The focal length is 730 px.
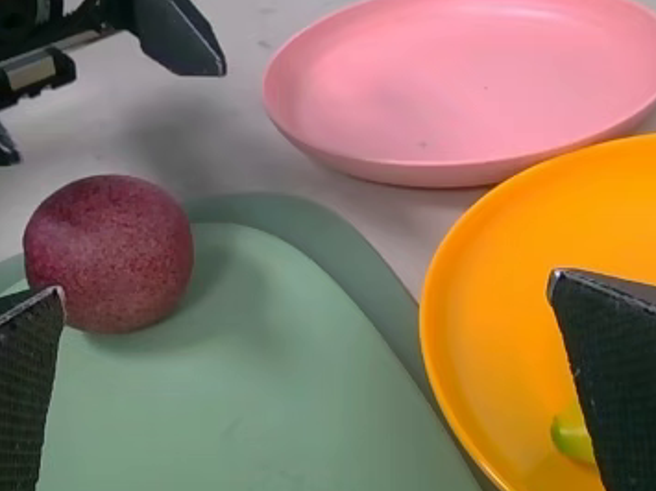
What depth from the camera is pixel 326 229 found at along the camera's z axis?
0.306 meters

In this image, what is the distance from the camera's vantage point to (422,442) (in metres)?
0.217

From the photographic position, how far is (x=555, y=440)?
20.7 cm

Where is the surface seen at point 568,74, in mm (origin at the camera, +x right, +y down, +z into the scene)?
(117, -84, 374)

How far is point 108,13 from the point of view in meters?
0.279

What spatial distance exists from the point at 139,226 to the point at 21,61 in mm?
80

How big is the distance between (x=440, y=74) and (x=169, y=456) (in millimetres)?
258

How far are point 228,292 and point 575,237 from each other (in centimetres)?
13.0

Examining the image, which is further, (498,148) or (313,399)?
(498,148)

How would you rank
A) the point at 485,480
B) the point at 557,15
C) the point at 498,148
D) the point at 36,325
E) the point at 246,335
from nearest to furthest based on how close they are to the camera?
the point at 36,325 → the point at 485,480 → the point at 246,335 → the point at 498,148 → the point at 557,15

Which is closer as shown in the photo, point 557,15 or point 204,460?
point 204,460

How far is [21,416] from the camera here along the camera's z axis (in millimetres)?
79

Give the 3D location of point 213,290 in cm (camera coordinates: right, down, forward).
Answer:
(-4.5, 1.8, 28.0)

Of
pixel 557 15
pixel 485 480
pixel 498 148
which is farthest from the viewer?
pixel 557 15

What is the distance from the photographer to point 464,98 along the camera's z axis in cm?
37.3

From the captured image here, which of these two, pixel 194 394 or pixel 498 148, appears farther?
pixel 498 148

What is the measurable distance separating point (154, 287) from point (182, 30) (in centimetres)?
9.1

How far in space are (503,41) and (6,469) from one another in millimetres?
387

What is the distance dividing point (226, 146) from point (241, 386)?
16.7 cm

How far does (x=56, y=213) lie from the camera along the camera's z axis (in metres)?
0.249

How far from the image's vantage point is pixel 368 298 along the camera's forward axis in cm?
26.9

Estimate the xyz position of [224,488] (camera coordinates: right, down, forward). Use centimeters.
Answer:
(-3.1, 7.3, 21.3)

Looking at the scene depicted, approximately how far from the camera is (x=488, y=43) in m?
0.414
